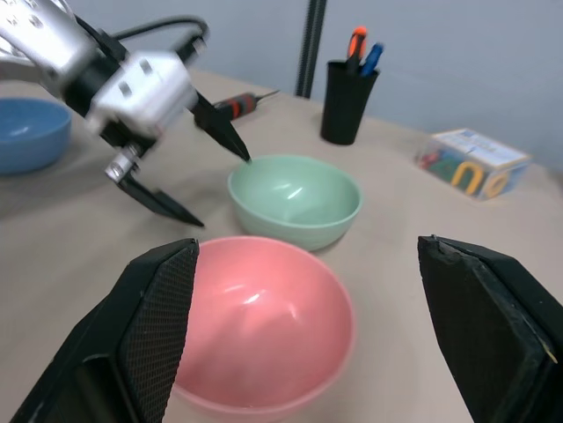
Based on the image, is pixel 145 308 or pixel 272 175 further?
pixel 272 175

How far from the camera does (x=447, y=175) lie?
50.9 centimetres

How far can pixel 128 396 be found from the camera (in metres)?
0.061

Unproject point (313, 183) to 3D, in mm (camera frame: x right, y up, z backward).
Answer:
(42, 31, -390)

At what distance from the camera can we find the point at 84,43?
0.761ft

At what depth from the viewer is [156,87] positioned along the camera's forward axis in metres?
0.212

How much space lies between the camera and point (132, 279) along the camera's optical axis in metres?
0.071

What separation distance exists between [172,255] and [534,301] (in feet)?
0.251

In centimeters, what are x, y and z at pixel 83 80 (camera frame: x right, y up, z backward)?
(-13.2, 9.0, -23.6)

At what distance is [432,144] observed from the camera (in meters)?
0.520

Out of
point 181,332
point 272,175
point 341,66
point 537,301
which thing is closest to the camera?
point 537,301

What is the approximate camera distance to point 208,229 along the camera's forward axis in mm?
351

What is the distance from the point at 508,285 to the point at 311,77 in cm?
88.7

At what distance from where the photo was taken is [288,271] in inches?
10.74

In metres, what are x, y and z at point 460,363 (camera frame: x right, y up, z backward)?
(0.041, -0.034, -0.077)

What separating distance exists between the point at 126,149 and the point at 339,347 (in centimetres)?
20.1

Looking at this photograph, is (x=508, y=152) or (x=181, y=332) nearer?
(x=181, y=332)

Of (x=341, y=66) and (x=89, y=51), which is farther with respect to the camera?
(x=341, y=66)

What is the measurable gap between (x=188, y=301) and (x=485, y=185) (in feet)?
1.602

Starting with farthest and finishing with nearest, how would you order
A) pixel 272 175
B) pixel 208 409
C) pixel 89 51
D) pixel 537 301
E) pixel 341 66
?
1. pixel 341 66
2. pixel 272 175
3. pixel 89 51
4. pixel 208 409
5. pixel 537 301

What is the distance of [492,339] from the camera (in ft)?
0.215

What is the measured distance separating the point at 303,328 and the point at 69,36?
0.257 m

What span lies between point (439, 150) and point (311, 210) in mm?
253
